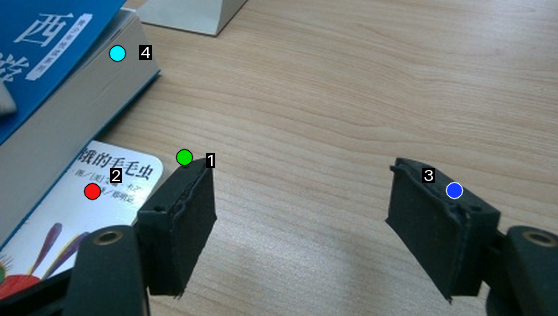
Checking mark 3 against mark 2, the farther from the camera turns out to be mark 2.
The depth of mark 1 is 156 millimetres.
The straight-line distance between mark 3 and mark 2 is 145 millimetres.
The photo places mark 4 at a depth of 152 millimetres.
